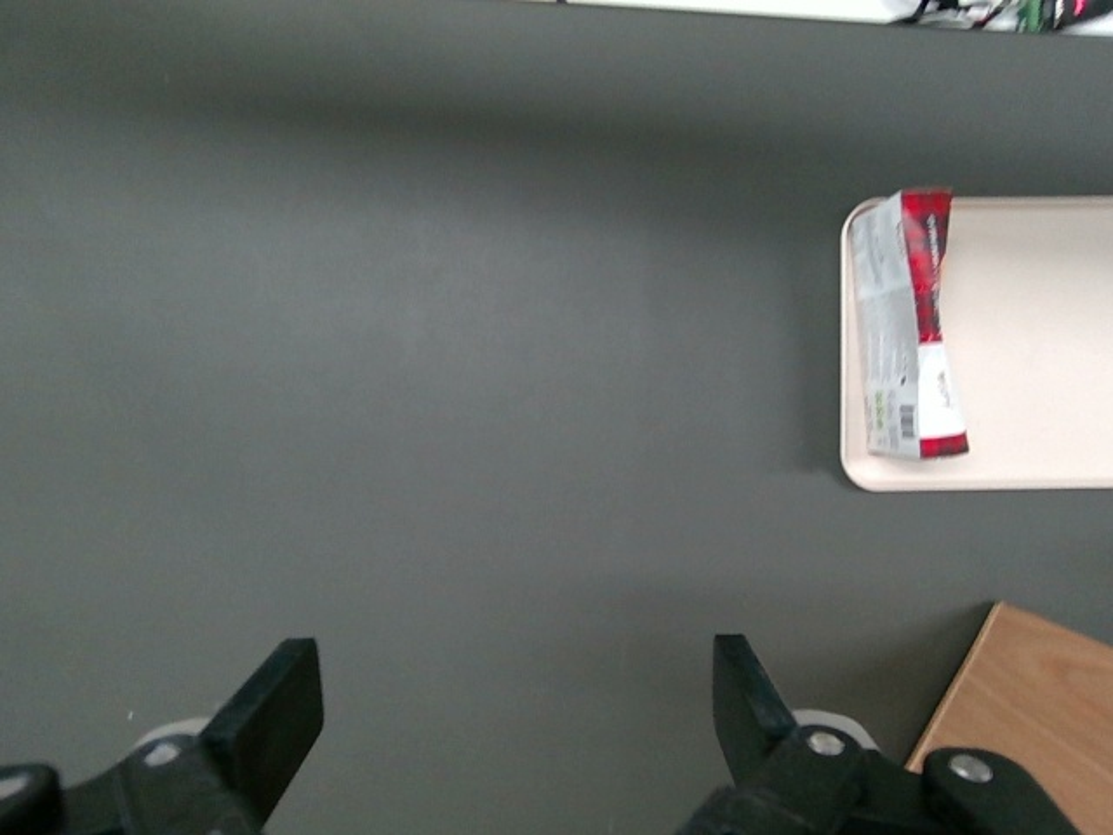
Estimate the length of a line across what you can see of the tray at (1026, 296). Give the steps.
True span: about 27.0 cm
Edges: (976, 199), (976, 489)
Apparent span = 489 - 199 = 290 px
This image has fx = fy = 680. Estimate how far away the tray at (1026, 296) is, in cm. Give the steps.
Distance = focal length * true span / apparent span = 680 * 27.0 / 290 = 63.3 cm
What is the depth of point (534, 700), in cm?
63.7
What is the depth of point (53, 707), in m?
0.636
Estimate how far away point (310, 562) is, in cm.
63.1
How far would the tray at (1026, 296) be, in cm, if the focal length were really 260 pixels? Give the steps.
Distance = focal length * true span / apparent span = 260 * 27.0 / 290 = 24.2 cm
